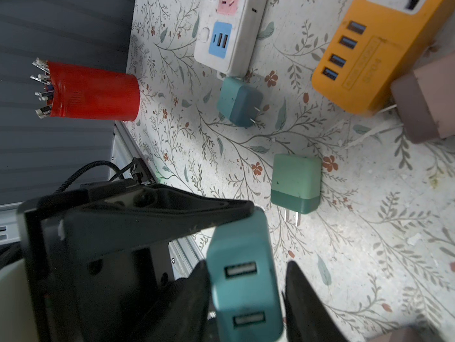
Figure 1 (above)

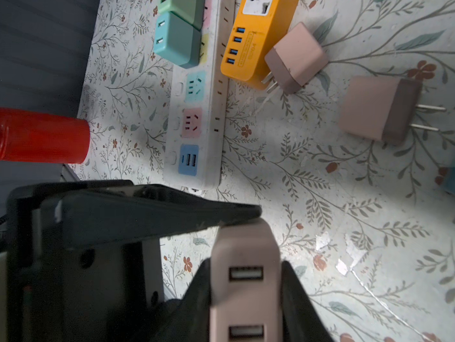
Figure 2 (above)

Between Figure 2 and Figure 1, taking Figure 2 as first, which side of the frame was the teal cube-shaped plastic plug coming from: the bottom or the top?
the top
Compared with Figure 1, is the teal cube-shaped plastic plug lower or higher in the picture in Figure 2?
higher
